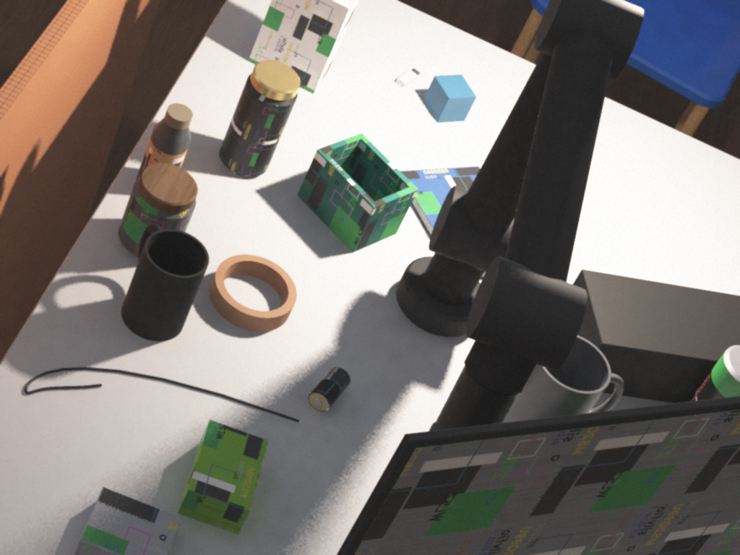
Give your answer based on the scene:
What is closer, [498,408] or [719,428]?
[719,428]

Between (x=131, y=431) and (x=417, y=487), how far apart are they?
1.785 ft

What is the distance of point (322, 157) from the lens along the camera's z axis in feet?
6.93

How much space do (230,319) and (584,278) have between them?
1.423ft

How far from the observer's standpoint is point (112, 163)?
138.05 inches

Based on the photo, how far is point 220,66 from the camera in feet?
7.50

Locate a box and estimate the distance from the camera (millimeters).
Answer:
(127,527), 1712 millimeters

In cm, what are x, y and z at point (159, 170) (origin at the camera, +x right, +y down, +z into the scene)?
(-23.3, -11.9, 197.0)

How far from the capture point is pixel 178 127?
201.4 cm

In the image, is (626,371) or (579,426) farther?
(626,371)

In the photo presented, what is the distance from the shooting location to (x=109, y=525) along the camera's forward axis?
1708 mm

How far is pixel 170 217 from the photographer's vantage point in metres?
1.95

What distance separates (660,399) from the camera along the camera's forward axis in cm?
213.2

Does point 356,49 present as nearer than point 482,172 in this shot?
No

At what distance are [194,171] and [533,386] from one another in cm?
49.3

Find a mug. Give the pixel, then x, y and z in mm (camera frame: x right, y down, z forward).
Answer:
(164, 282), at (-215, 6, 1862)

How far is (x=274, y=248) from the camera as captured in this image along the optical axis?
2.09 metres

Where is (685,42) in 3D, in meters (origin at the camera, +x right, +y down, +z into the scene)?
(0.646, -0.482, 3.655)

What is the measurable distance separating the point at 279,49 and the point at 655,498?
962mm
